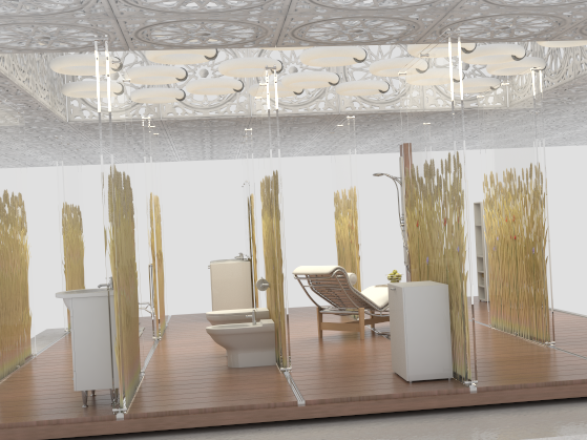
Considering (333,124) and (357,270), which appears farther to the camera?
(333,124)

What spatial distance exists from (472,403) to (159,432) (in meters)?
2.23

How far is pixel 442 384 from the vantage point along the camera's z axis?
6855mm

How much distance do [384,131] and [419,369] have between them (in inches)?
364

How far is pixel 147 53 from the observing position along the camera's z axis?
9391mm

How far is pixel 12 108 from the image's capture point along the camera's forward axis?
937 cm

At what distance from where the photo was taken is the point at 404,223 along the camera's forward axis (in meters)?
13.8

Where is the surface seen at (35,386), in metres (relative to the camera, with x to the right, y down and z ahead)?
(-2.16, 1.40, 7.91)

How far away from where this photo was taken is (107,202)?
661 cm

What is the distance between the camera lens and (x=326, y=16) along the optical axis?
6991 millimetres

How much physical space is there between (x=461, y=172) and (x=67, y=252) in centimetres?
712

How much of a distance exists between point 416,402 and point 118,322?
2.18 meters

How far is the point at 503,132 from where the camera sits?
9482 mm

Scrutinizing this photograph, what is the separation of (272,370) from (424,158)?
2253 millimetres

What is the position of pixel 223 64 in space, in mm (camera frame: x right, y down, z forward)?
(-772, -1714, 10338)

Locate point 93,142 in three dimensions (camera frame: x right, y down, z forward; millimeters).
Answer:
(-3238, -1263, 15345)

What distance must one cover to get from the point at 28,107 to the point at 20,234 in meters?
2.22

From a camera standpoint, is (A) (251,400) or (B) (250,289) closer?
(A) (251,400)

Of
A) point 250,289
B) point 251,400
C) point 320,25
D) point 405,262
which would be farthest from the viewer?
point 405,262

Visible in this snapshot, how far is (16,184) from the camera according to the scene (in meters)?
9.39

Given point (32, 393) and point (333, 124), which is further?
point (333, 124)

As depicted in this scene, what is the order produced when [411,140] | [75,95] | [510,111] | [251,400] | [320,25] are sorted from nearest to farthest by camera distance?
[251,400] < [320,25] < [411,140] < [510,111] < [75,95]

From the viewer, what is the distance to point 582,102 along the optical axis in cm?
1293
